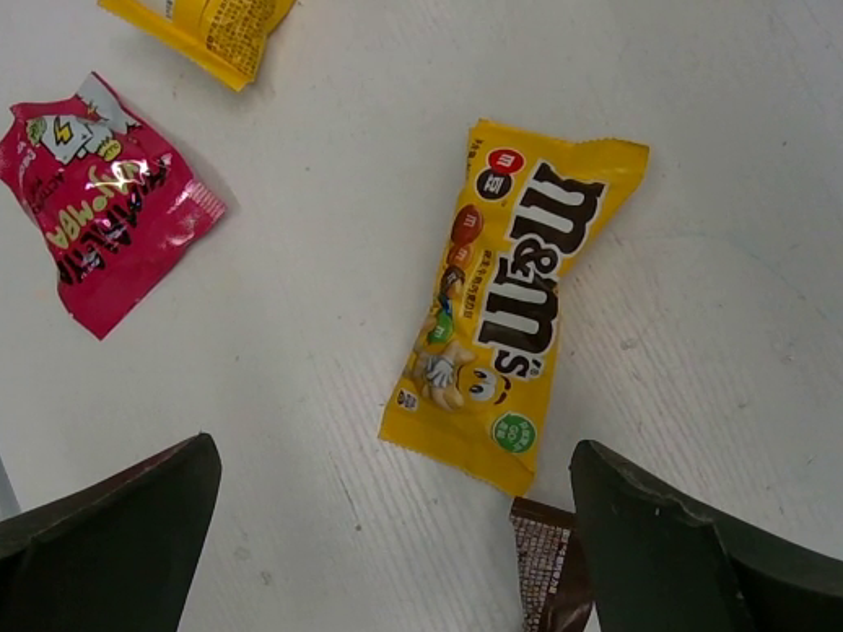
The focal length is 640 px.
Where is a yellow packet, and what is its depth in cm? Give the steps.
Position in the image: (469, 403)
Endpoints: (445, 461), (562, 140)
Span in pixels = √((562 − 445)² + (461 − 140)²) = 342 px
True span ≈ 12.7 cm
Distance = focal length × true span ÷ span in pixels = 640 × 12.7 ÷ 342 = 23.8 cm
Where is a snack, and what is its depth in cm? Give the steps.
Position in the image: (117, 204)
Endpoints: (15, 123), (164, 273)
Span in pixels = √((164 − 15)² + (273 − 123)²) = 211 px
True span ≈ 9.4 cm
Distance = focal length × true span ÷ span in pixels = 640 × 9.4 ÷ 211 = 28.5 cm
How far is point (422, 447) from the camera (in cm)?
25.5
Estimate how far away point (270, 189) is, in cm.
27.4
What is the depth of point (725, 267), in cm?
23.6
